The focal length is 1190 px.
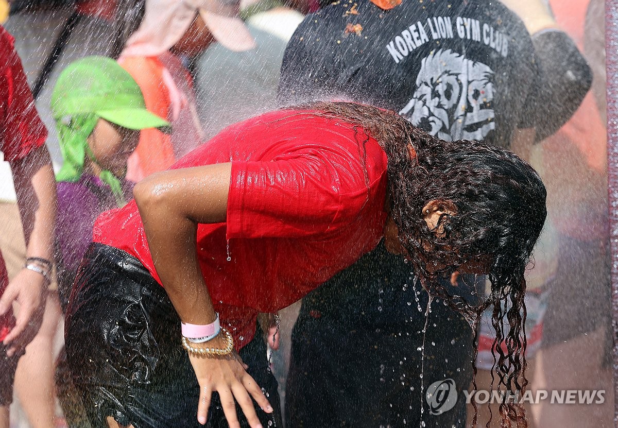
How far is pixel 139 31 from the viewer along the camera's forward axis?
4.71 m

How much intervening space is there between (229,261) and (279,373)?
2.12m

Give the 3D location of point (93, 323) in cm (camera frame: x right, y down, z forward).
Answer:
(-54, 27, 297)

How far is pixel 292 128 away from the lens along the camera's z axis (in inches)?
111

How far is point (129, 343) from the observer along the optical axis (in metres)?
2.96

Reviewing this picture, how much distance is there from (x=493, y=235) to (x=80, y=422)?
1.91 meters

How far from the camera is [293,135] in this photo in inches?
108

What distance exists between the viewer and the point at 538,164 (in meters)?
5.45

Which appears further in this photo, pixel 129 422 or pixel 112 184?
pixel 112 184

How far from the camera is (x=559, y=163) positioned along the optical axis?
5520 millimetres

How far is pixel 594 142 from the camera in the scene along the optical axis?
551cm

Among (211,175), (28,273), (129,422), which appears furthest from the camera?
(28,273)

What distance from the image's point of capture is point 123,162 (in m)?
4.51

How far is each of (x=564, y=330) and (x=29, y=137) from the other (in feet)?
8.97

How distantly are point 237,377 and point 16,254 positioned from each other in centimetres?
150

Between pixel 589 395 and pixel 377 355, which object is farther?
pixel 589 395

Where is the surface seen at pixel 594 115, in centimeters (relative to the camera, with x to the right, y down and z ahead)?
(132, -46, 553)

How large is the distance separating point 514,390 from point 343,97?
1.67 meters

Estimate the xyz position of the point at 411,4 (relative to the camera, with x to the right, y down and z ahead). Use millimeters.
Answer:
(408, -832, 4730)

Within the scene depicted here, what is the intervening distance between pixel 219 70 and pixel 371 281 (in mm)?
1165

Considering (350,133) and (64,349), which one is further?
(64,349)

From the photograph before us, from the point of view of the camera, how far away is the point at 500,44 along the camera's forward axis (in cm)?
504

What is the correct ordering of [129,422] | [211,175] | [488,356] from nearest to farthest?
[211,175], [129,422], [488,356]
